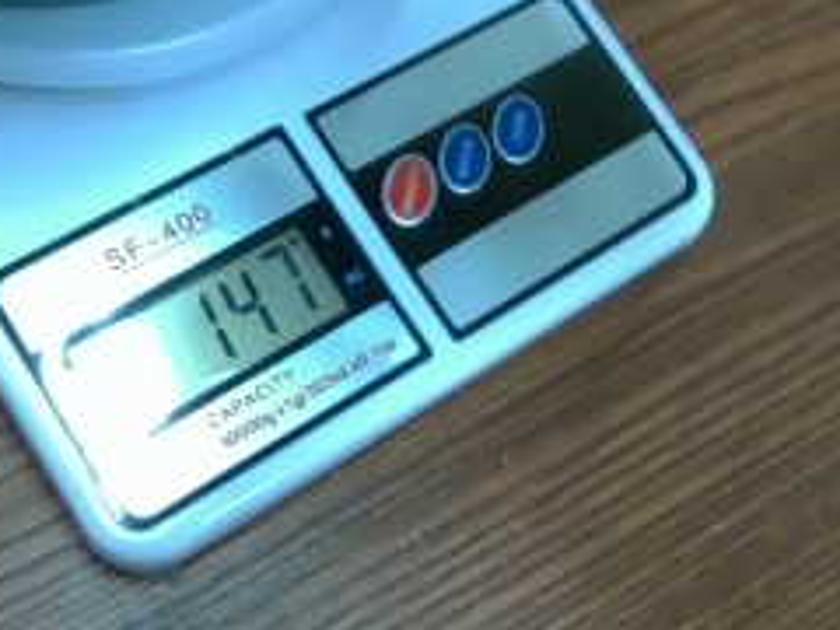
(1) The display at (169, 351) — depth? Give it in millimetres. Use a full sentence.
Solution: Along the camera's viewing axis, the display at (169, 351) is 214 millimetres out.
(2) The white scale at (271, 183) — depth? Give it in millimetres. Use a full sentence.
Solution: Along the camera's viewing axis, the white scale at (271, 183) is 226 millimetres out.
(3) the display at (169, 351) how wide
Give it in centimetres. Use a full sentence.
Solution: The display at (169, 351) is approximately 2.1 centimetres in width.
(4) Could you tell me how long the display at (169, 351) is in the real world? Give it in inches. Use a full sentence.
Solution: In real life, the display at (169, 351) is about 1.9 inches long.
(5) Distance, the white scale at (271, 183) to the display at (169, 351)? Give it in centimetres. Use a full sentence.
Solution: Measured point to point, the white scale at (271, 183) and the display at (169, 351) are 4.0 centimetres apart.
